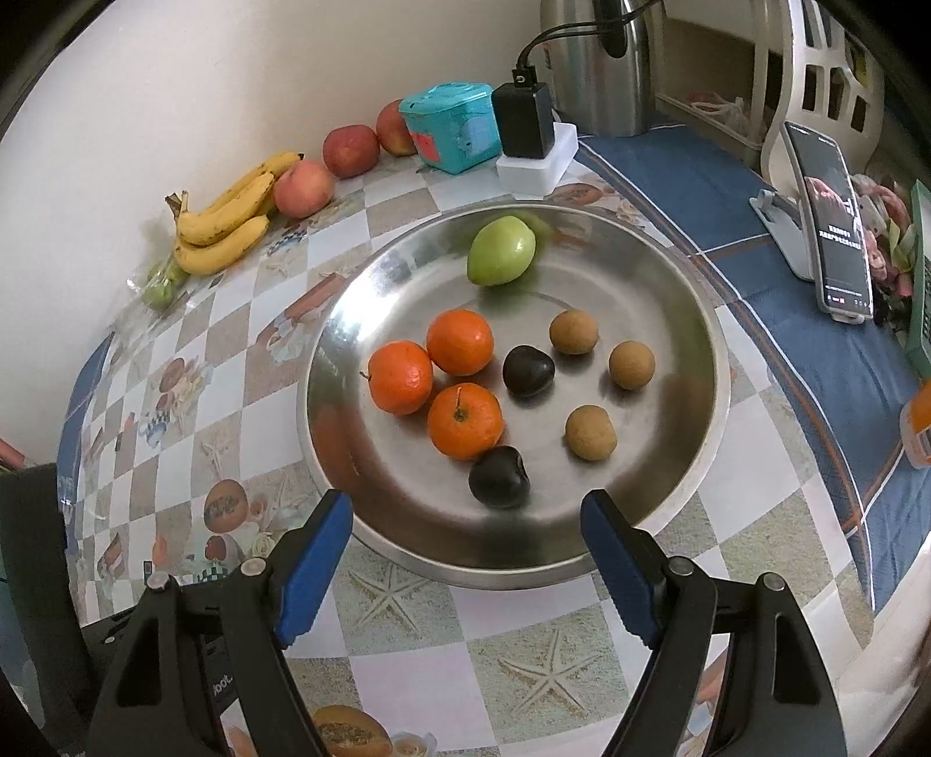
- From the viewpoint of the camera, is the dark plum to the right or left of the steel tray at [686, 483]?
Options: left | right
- left
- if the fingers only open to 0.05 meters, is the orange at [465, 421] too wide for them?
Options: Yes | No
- No
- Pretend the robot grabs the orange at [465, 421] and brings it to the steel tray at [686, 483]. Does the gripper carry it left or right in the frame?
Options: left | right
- right
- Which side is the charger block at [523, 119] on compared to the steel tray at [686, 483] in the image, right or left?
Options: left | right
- left
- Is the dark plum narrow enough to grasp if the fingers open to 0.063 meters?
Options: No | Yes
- Yes
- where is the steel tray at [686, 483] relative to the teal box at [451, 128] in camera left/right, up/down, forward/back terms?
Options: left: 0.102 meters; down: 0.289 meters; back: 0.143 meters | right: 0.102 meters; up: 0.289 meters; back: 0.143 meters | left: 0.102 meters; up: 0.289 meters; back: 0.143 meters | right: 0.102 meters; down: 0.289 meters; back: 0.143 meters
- right: 0.102 meters; down: 0.289 meters; back: 0.143 meters
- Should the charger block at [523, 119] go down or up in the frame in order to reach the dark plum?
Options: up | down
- down
